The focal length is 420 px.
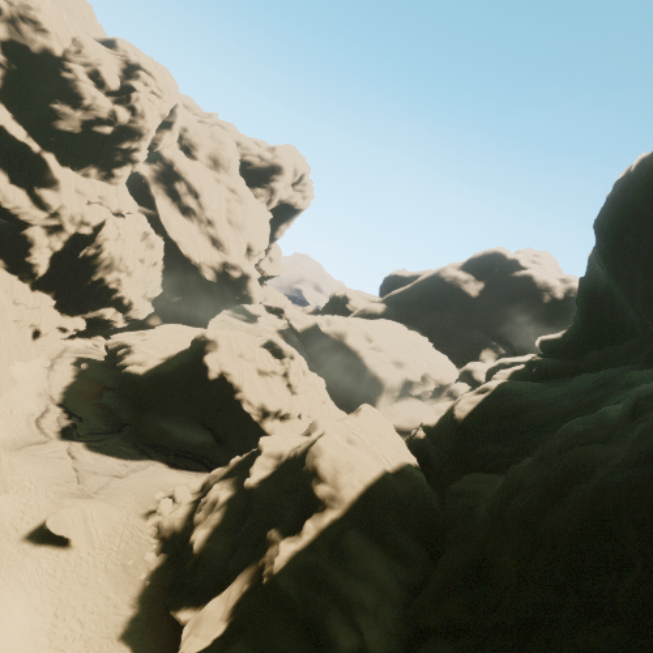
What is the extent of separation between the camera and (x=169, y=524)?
93.9 feet

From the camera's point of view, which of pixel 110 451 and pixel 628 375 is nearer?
pixel 628 375

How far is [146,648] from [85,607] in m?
4.34

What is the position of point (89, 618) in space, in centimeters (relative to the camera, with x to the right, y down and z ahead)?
(-1217, 1514, 2227)

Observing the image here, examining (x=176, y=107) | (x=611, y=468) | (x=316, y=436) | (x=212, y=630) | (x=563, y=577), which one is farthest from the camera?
(x=176, y=107)

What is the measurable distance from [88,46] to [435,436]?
63716 millimetres

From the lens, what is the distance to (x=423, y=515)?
25462 millimetres

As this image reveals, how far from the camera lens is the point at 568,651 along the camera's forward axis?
1222 cm

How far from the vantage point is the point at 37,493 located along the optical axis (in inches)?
1142

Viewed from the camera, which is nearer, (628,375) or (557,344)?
(628,375)

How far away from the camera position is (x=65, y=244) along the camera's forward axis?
172 ft

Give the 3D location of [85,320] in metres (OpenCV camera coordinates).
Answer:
(-31.91, -0.68, 57.90)

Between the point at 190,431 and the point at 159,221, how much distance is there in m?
47.9

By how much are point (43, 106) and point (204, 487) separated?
4777 cm

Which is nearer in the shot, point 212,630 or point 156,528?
point 212,630

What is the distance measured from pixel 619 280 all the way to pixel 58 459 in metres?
49.3

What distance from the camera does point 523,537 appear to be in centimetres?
1579

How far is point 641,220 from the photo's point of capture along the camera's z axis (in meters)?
32.3

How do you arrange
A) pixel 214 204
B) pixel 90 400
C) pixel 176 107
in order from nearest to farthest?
pixel 90 400, pixel 176 107, pixel 214 204

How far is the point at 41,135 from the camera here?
50.6 m

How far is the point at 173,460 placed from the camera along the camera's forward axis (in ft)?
126

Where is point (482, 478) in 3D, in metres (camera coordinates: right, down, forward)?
(10.09, 9.81, 26.14)

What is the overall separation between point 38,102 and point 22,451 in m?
41.1
